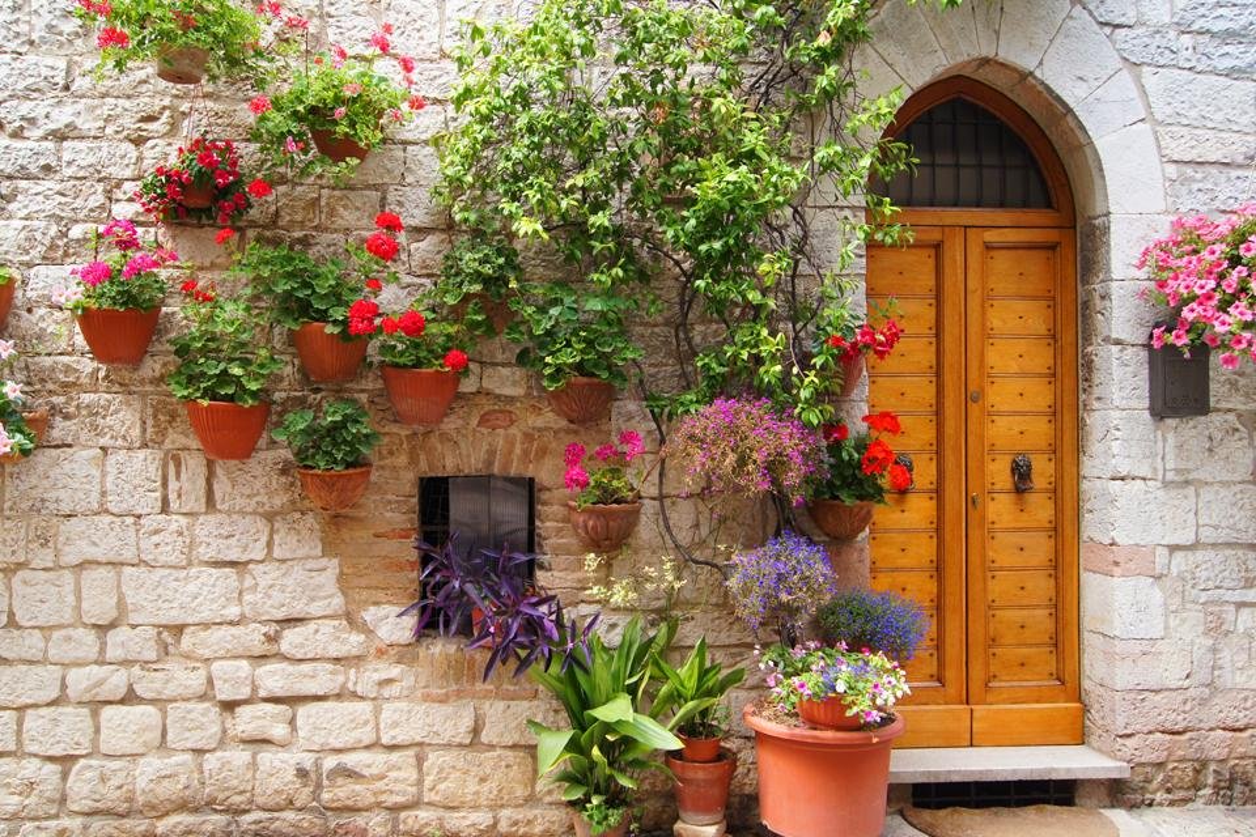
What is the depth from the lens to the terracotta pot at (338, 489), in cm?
402.7
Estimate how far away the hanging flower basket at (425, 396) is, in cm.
407.8
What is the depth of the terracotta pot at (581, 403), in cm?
415.6
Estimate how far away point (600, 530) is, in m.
4.156
